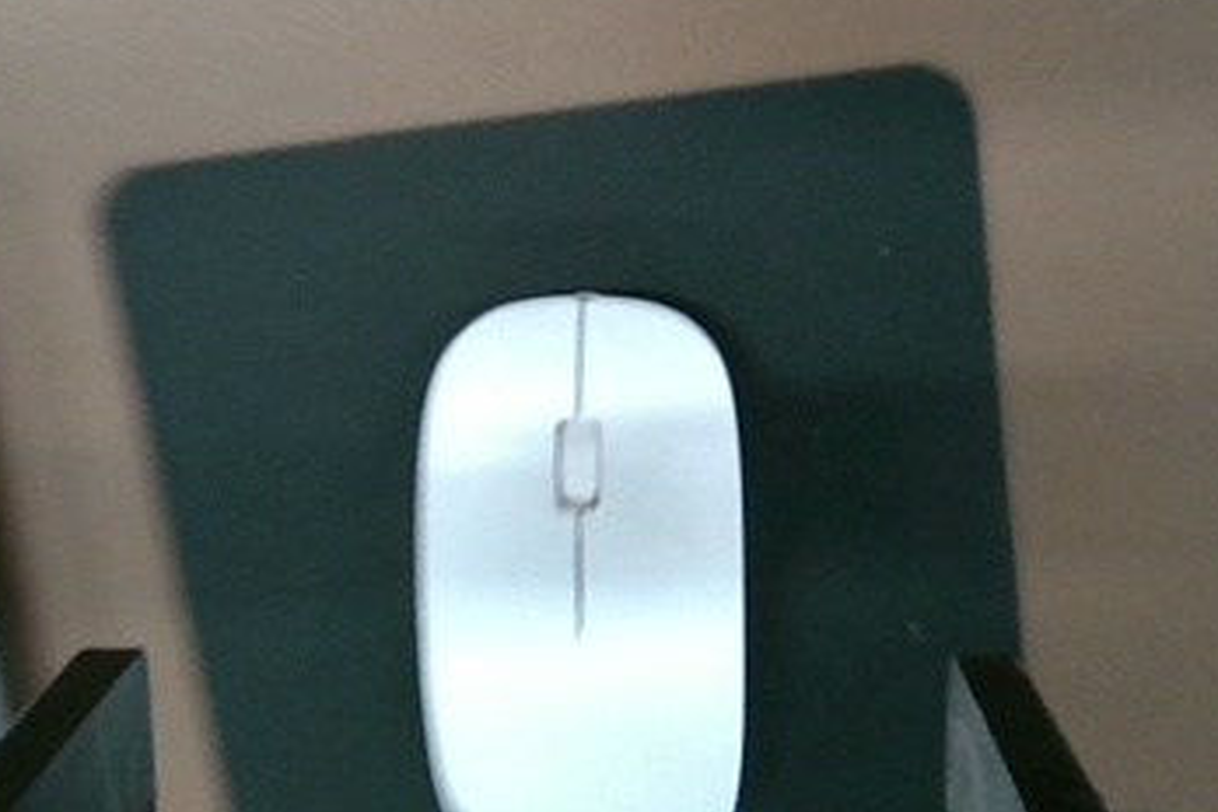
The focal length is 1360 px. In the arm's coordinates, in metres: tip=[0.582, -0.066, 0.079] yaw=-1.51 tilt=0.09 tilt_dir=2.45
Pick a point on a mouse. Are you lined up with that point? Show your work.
Mouse: pixel (579, 547)
Where the gripper would land: (600, 505)
Error right in the image ≈ -0.004 m
Error up in the image ≈ -0.008 m
Image right, in the arm's axes = (cos(yaw), sin(yaw)) = (cos(-1.51), sin(-1.51)) = (0.061, -0.998)
Image up, in the arm's axes = (-sin(yaw), cos(yaw)) = (0.998, 0.061)
Move = error right × image right + error up × image up = -0.004 × (0.061, -0.998) + (-0.008) × (0.998, 0.061) = (-0.008, 0.004) m
Target = tip + move = (0.582, -0.066) + (-0.008, 0.004) = (0.574, -0.062) m
Distance to move = √((-0.008)² + 0.004²) = 0.009 m
Lined up (within 0.02 m)? 0.009 < 0.02, so yes
